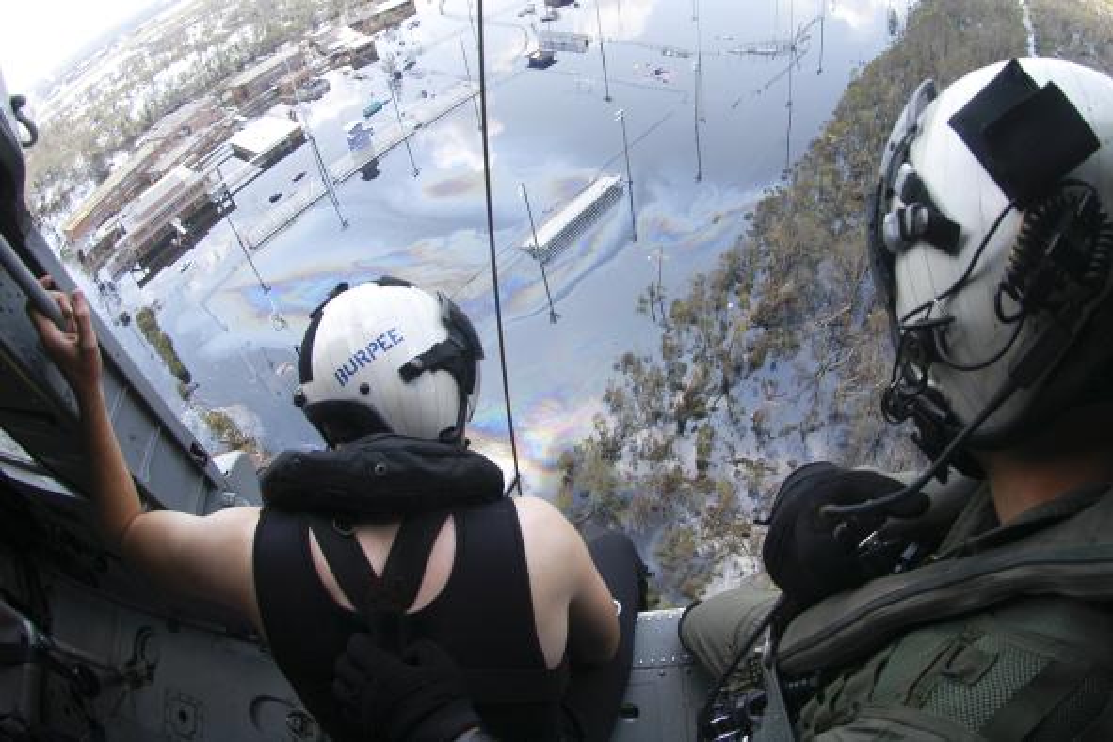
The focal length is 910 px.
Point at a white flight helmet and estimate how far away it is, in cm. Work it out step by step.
Pixel: (1032, 251)
Endpoints: (972, 469), (1074, 66)
Size in pixels = √((1074 − 972)² + (469 − 66)²) = 416 px
Physical size ≈ 30.5 cm
Depth = focal length × physical size / size in pixels = 910 × 30.5 / 416 = 66.7 cm
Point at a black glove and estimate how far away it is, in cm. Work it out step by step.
Pixel: (816, 535)
Endpoints: (784, 594), (859, 469)
Size in pixels = √((859 − 784)² + (594 − 469)²) = 146 px
Physical size ≈ 13.9 cm
Depth = focal length × physical size / size in pixels = 910 × 13.9 / 146 = 86.6 cm
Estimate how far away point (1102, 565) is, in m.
0.621
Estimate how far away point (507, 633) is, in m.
0.894
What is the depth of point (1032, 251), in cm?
63.5
